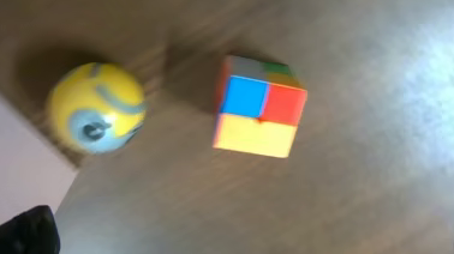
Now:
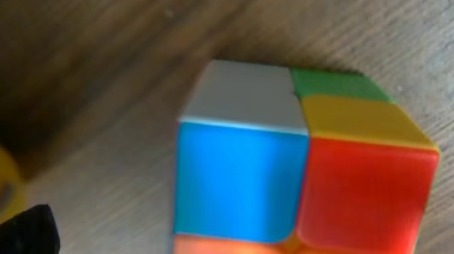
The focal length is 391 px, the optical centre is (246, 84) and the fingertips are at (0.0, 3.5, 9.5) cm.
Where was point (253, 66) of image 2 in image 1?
[245, 58]
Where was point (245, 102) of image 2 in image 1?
[247, 72]
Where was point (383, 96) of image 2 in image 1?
[291, 74]
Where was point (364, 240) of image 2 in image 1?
[282, 118]
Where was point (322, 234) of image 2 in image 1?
[270, 115]
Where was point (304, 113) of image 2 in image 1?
[267, 76]
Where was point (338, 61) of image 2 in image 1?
[278, 59]
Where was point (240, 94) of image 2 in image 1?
[244, 69]
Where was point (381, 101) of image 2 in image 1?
[290, 75]
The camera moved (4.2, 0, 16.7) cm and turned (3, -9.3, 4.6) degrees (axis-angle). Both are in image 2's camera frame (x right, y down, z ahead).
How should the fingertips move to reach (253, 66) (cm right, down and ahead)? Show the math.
In image 1: (245, 58)
Lens distortion: small
Without the rotation = (245, 58) rotated by (-3, 9.3, -4.6) degrees = (308, 76)
Parallax in x = 308 - 253 = 55 px
Pixels from centre = 308 - 246 = 62 px
Depth = (focal length * move right - pixels from centre * move ahead) / parallax = (391 * 4.2 - 62 * 16.7) / 55 = (1642.2 - 1035.4) / 55 = 606.8 / 55 = 11.0 cm
Right of the camera = (x - centre x) * depth / focal length = (253 - 246) * 11.0 / 391 = 0.2 cm
Down from the camera = (y - centre y) * depth / focal length = (66 - 84) * 11.0 / 391 = -0.5 cm
Offset = (right, down, depth) - fingertips = (0.2, -0.5, 11.0) - (0.0, 3.5, 9.5) = (0.2, -4.0, 1.5) cm
Between the fingers? no
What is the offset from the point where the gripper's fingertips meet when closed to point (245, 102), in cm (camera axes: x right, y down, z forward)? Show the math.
In image 1: (247, 72)
Lens distortion: small
Without the rotation = (247, 72) rotated by (-3, 9.3, -4.6) degrees = (311, 90)
Parallax in x = 311 - 245 = 66 px
Pixels from centre = 311 - 246 = 65 px
Depth = (focal length * move right - pixels from centre * move ahead) / parallax = (391 * 4.2 - 65 * 16.7) / 66 = (1642.2 - 1085.5) / 66 = 556.7 / 66 = 8.4 cm
Right of the camera = (x - centre x) * depth / focal length = (245 - 246) * 8.4 / 391 = 0.0 cm
Down from the camera = (y - centre y) * depth / focal length = (102 - 84) * 8.4 / 391 = 0.4 cm
Offset = (right, down, depth) - fingertips = (0.0, 0.4, 8.4) - (0.0, 3.5, 9.5) = (0.0, -3.1, -1.1) cm
Between the fingers? no
